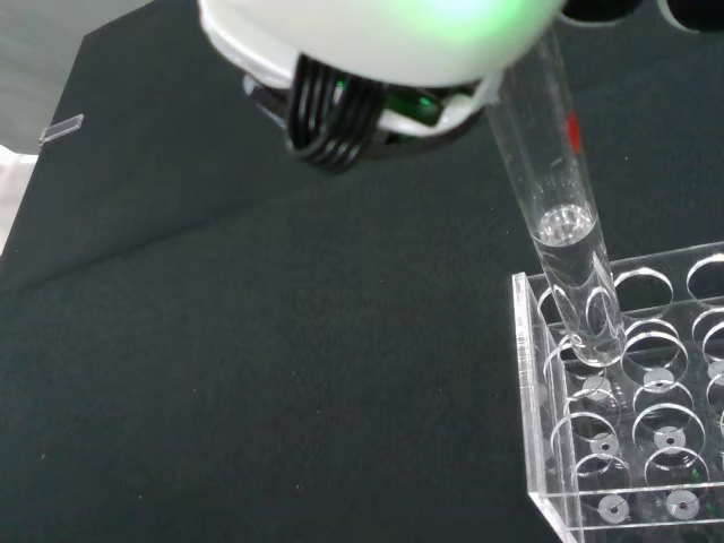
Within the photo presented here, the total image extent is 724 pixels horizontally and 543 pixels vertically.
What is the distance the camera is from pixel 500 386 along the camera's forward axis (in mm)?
316

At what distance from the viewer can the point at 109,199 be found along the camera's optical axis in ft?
1.76

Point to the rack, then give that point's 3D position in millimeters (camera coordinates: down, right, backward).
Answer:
(635, 454), at (68, 101, -260)

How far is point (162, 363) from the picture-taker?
1.361 ft

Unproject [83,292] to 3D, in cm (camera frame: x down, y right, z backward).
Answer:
(1.4, -19.7, -48.6)

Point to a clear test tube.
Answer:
(558, 198)

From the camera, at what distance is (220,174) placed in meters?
0.49

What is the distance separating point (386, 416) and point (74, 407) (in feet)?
0.69

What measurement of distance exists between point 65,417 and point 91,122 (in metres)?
0.30

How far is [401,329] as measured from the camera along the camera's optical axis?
1.167ft

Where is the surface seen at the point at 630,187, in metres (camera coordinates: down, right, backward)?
(-0.042, 0.131, -0.344)

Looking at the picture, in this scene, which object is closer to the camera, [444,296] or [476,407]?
[476,407]

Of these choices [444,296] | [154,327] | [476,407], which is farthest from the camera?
[154,327]

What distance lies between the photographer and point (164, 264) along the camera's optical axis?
1.527 feet

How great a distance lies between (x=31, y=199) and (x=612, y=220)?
1.551 ft

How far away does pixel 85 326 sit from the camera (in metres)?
0.46

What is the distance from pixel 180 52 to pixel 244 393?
369mm

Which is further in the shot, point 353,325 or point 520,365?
point 353,325

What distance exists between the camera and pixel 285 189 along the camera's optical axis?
17.90 inches
